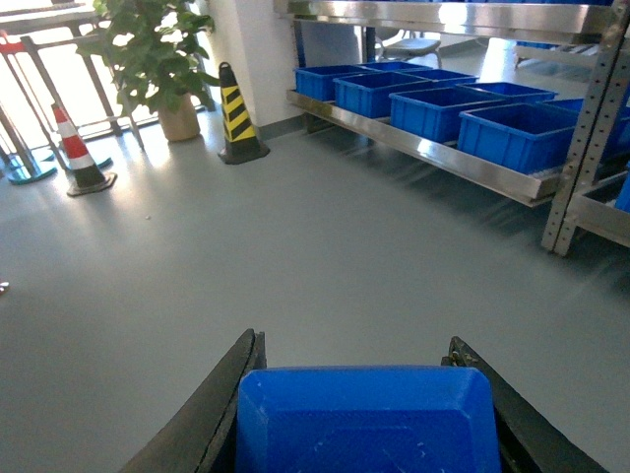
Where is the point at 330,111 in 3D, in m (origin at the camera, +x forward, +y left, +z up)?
(2.492, -0.045, 0.852)

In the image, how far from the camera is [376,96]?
2162 mm

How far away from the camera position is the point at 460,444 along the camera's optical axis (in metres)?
0.062

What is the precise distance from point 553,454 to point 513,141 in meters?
1.683

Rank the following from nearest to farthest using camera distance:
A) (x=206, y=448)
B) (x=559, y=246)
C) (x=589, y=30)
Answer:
(x=206, y=448)
(x=589, y=30)
(x=559, y=246)

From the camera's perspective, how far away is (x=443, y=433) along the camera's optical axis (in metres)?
0.062

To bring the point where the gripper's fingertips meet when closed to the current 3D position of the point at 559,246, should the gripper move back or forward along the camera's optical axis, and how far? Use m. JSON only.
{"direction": "forward", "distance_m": 1.540}

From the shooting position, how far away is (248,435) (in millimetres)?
61

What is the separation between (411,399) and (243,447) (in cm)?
2.7

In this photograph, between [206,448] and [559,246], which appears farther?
[559,246]

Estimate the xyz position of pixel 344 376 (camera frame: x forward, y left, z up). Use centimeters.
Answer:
(7.0, -0.4, -2.3)

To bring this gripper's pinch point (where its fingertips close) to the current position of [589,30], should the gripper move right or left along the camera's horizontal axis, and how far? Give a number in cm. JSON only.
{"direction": "right", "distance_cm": 77.7}

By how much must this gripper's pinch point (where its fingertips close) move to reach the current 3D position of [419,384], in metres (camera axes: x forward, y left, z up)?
(-0.033, -0.008, -0.001)

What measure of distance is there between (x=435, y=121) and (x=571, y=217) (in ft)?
2.401

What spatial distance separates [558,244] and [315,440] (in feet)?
6.096

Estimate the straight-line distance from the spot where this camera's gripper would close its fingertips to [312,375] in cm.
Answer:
3.1

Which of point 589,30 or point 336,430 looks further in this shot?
point 589,30

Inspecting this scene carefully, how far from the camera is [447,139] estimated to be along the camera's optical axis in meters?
1.869

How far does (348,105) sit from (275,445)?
245.2 centimetres

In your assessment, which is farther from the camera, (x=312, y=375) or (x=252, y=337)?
(x=252, y=337)

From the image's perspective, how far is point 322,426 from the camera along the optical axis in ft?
0.206

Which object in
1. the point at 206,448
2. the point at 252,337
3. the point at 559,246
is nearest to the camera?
the point at 206,448

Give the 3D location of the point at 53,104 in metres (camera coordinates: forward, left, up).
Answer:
(2.503, 1.705, 0.904)

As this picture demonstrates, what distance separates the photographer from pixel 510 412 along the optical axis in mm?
67

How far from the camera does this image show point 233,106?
106.65 inches

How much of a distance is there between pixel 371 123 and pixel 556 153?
3.159 ft

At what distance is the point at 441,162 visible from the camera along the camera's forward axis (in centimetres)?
181.4
